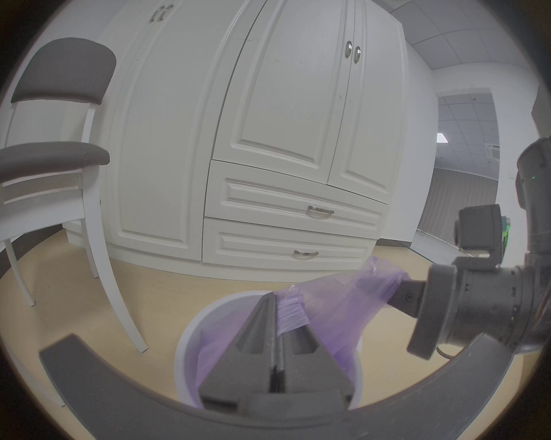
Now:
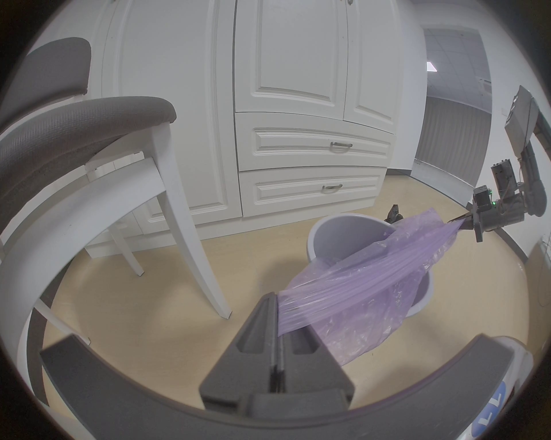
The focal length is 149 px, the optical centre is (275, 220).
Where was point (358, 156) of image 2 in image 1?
[341, 225]
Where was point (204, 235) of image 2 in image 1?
[161, 266]
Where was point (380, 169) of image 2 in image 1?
[367, 241]
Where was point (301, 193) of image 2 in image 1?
[268, 253]
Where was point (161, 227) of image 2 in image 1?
[128, 243]
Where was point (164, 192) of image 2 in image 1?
[84, 219]
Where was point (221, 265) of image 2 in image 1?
[162, 301]
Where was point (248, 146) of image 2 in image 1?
[218, 194]
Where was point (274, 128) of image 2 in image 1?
[247, 182]
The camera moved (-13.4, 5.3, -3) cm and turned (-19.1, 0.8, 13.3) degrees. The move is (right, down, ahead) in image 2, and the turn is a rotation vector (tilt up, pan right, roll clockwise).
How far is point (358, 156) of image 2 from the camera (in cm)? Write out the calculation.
Match in image 1: (341, 225)
Lens distortion: too large to triangulate
Depth by eye ~ 58.1 cm
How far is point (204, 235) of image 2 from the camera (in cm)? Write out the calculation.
Match in image 1: (161, 266)
Lens distortion: too large to triangulate
Depth by eye ~ 56.9 cm
